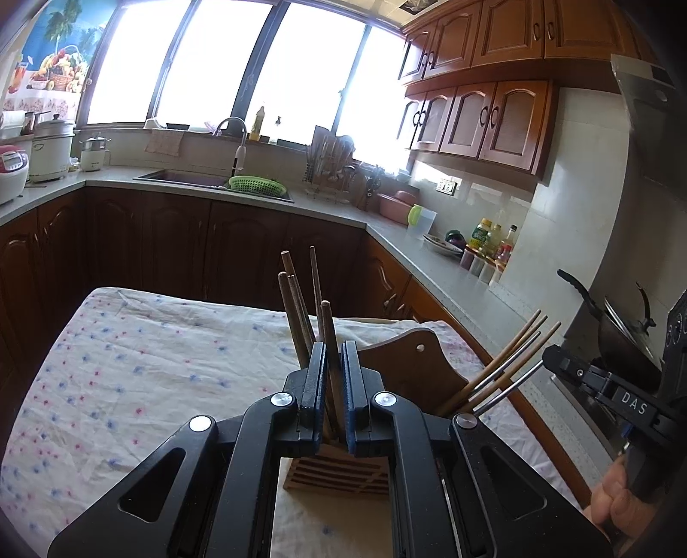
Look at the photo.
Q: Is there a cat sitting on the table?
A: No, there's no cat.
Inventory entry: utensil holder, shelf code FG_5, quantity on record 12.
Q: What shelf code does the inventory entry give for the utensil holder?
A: FG_5
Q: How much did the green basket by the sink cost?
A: Can't tell from the photo.
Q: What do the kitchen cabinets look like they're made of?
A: The cabinets appear to be made of reddish-brown wood.
Q: Would you say the slatted wooden utensil holder at 339,472 sits under 11cm away from the camera?
A: No.
